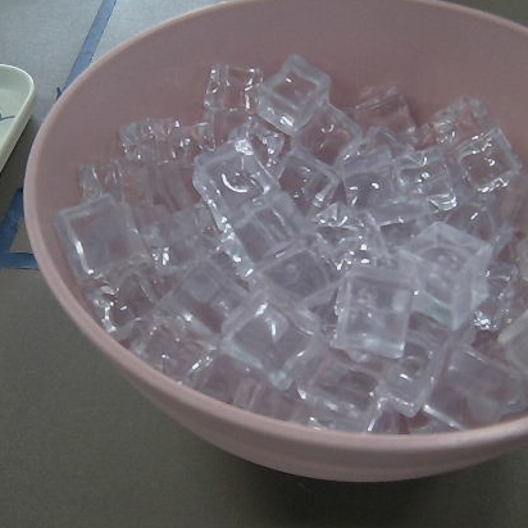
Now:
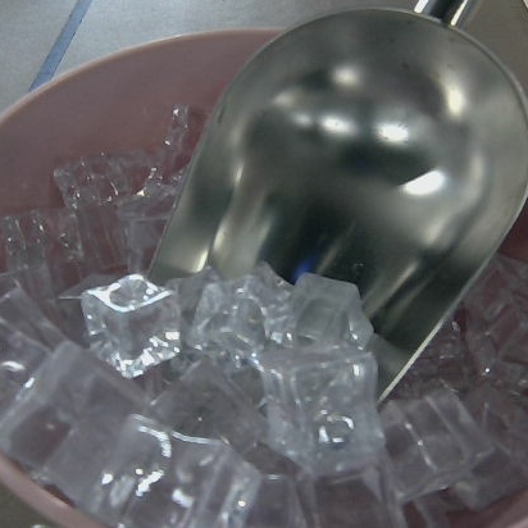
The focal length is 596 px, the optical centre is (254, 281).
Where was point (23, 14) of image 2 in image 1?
out of view
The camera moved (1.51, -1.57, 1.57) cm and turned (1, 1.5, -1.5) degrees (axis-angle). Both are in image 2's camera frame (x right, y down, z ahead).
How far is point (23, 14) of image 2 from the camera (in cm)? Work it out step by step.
Match in image 1: out of view, so can't triangulate
Depth ≈ 43.4 cm
